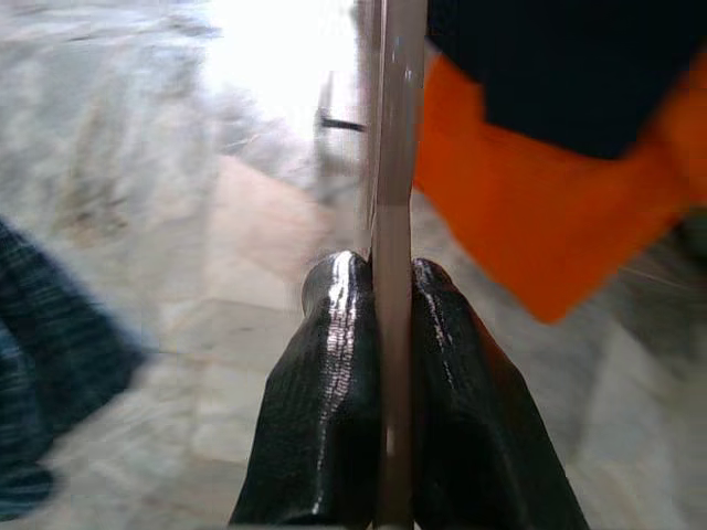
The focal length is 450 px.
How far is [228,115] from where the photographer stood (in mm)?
1130

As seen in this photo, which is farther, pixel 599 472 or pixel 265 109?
pixel 265 109

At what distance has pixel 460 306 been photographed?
0.072 meters

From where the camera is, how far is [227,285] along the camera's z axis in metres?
0.867

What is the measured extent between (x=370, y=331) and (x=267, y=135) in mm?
1111

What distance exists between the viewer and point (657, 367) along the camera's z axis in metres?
0.887

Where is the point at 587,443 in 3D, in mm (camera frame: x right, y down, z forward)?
(420, 336, 809)

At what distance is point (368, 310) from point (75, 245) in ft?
3.181

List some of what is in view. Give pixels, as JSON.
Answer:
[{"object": "hanger", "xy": [394, 167]}]

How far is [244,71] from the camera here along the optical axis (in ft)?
4.083

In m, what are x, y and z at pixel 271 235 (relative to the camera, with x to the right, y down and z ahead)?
(-0.180, -0.050, 0.937)

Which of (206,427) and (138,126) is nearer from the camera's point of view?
(206,427)

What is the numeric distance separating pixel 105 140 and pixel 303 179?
0.468 m

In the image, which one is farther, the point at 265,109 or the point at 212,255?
the point at 265,109

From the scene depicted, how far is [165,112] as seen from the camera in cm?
110.8

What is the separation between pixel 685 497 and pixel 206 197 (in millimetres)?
1085

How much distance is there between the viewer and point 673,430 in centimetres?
83.4

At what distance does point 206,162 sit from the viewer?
102.7 cm
